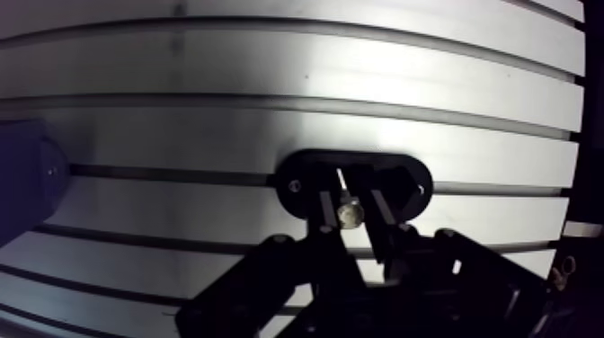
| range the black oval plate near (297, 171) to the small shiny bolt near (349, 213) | 5.0cm |
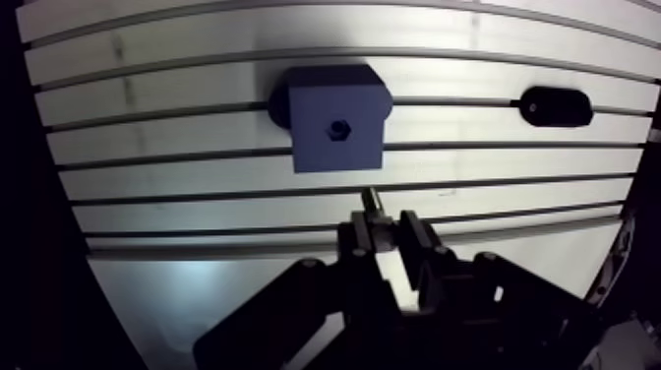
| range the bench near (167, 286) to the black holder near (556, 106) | 51.8cm |
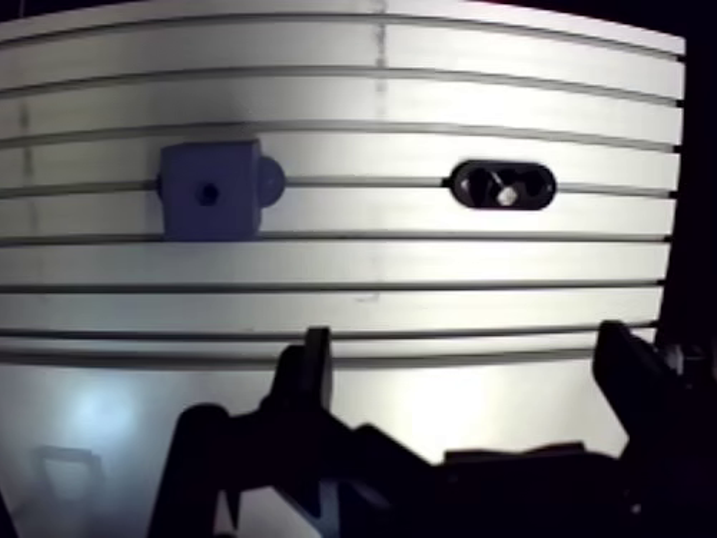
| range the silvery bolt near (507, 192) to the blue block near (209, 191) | 24.8cm |
